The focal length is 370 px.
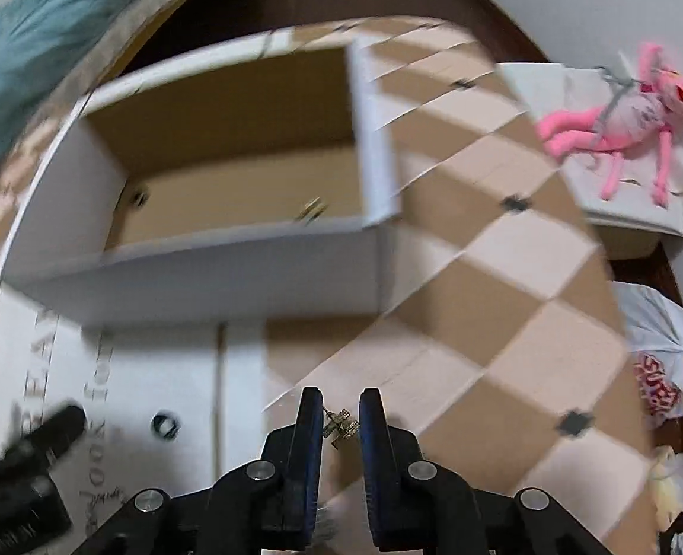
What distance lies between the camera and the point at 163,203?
209 mm

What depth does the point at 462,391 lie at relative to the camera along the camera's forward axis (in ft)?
0.468

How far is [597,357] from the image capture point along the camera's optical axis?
13.7 cm

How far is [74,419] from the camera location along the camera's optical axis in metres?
0.113

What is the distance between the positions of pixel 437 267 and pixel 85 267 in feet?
0.500

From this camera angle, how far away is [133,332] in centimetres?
17.2

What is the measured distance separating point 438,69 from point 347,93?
0.118 meters

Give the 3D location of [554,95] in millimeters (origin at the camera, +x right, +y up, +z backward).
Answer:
(425, 376, -583)

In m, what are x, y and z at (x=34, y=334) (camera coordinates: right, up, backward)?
(-0.206, -0.033, -0.178)

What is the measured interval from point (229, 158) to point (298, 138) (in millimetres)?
47

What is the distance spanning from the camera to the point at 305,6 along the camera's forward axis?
133.4cm

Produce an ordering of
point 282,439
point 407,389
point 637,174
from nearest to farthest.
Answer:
point 282,439, point 407,389, point 637,174

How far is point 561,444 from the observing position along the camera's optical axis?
12.3cm

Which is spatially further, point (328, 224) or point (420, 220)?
point (420, 220)

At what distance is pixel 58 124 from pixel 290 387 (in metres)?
0.415

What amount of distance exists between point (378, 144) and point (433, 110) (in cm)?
13.9

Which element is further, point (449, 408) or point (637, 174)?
point (637, 174)

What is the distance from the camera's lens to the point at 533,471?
121mm

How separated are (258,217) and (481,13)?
1.659 metres

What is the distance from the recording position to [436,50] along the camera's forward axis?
267mm

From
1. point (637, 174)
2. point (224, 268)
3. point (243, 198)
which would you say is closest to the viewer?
point (224, 268)

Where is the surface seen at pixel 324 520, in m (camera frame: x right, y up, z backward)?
(-0.007, -0.097, -0.124)

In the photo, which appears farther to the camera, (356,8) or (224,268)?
(356,8)
